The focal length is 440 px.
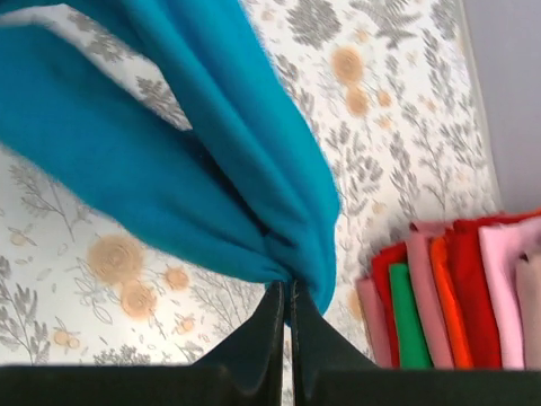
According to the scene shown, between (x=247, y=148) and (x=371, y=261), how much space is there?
0.366 m

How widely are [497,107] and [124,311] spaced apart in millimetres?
510

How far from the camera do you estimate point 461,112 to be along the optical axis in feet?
1.823

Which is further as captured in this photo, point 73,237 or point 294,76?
point 294,76

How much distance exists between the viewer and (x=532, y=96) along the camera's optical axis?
52.6 cm

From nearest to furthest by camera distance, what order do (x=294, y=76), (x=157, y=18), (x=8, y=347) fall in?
(x=157, y=18)
(x=8, y=347)
(x=294, y=76)

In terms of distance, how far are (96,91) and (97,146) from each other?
22mm

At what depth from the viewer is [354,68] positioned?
19.56 inches

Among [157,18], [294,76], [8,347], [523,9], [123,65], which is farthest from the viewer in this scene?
[523,9]

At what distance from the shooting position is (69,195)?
382mm

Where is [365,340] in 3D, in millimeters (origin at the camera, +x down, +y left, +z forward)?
(155, -108, 486)

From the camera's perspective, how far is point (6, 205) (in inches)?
14.33

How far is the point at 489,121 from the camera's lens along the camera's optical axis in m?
0.579

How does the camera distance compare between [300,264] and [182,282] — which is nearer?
[300,264]

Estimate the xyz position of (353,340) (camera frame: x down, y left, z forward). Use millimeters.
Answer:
(152, -92, 480)

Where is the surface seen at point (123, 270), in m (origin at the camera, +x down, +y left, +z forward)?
(0.060, 0.130, 0.395)

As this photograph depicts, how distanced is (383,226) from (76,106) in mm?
406

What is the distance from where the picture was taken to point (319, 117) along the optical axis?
1.561 feet

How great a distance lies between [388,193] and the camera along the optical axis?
19.95 inches

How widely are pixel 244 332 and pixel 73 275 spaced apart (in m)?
0.327

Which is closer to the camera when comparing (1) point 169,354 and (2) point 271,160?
(2) point 271,160

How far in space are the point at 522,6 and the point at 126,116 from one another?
542mm

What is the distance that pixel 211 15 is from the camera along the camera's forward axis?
0.124 meters
